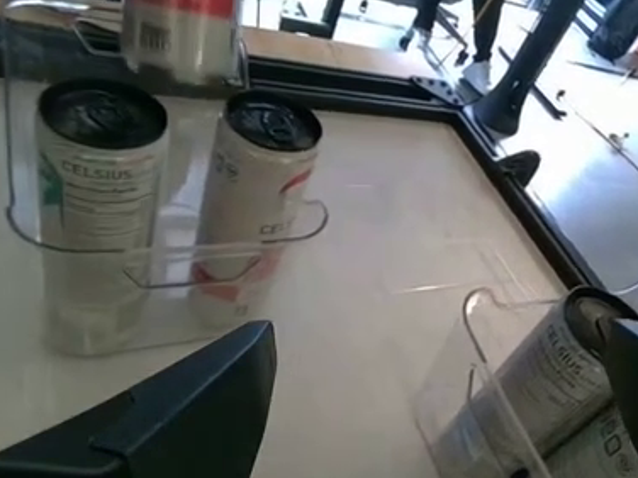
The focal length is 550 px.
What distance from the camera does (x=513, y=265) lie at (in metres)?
0.545

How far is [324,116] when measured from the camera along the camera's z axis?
643mm

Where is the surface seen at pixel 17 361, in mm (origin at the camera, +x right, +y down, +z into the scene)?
(-173, 72, 343)

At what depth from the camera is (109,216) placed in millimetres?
280

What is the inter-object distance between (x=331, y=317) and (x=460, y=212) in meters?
0.229

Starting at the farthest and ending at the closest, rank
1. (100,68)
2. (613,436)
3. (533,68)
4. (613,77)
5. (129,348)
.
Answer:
(613,77)
(533,68)
(100,68)
(129,348)
(613,436)

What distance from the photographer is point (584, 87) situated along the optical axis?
3.606m

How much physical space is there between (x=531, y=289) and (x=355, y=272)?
189 mm

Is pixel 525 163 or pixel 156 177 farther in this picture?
pixel 525 163

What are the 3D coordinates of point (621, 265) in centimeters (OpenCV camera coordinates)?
(130.1, 11.2, 220.9)

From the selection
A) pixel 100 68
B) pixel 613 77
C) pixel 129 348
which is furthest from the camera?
pixel 613 77

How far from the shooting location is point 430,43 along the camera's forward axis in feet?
10.211

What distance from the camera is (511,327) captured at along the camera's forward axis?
1.568 feet

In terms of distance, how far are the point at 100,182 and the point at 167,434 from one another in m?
0.217

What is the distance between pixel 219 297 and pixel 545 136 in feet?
9.461

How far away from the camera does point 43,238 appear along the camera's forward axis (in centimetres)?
29.8

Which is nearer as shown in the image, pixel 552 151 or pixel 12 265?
pixel 12 265

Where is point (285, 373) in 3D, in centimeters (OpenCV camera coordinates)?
(-2.1, 9.3, 38.5)

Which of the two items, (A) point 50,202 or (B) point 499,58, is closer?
(A) point 50,202

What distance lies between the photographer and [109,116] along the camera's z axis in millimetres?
269

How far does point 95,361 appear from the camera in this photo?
1.166 ft

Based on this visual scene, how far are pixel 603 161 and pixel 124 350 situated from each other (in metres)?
3.066

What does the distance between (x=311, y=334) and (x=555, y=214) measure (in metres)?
2.205
